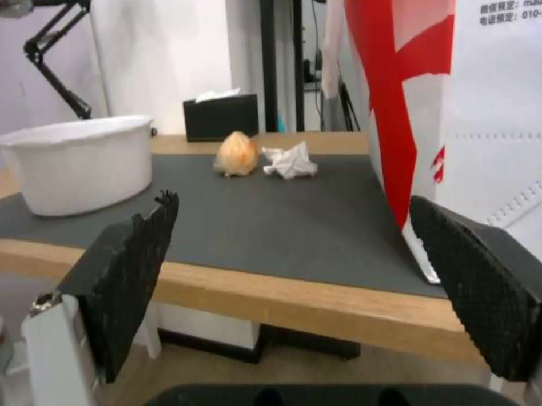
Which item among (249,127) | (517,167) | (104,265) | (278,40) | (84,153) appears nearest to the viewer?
(104,265)

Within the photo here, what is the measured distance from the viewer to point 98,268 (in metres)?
0.079

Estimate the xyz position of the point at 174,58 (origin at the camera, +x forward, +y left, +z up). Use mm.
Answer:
(992, 344, 385)

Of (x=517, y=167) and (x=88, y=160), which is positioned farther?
(x=88, y=160)

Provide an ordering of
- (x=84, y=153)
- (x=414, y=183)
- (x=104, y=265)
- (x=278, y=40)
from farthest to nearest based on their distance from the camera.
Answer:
(x=278, y=40) → (x=84, y=153) → (x=414, y=183) → (x=104, y=265)

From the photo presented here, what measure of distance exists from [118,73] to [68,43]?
0.195m

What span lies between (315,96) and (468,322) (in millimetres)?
2216

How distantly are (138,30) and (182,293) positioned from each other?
98.9cm

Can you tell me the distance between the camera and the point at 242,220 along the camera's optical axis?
373mm

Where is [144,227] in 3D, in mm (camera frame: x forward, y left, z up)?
(99, 44, -6)

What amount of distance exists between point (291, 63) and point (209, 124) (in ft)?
2.366

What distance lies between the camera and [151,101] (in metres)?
1.065

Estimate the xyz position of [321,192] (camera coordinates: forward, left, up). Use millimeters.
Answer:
(432, -77, 13)

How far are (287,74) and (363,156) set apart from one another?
3.017 feet

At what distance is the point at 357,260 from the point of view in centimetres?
27.2

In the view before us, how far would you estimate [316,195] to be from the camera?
16.72 inches

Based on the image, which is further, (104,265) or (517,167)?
(517,167)

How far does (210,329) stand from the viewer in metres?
1.265

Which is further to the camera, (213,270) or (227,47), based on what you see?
(227,47)

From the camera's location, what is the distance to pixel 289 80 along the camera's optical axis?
1.411 meters

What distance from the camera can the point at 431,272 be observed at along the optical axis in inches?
9.09

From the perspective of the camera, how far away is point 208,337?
127.6 cm

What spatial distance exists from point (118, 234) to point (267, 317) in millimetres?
175
